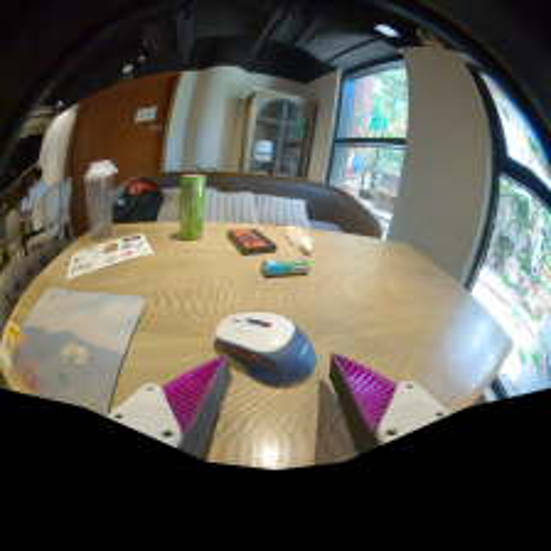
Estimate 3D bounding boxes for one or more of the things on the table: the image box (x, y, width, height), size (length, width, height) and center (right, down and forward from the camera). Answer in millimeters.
white and blue computer mouse: [216, 312, 101, 74], [101, 58, 38], [-9, 72, 210] mm

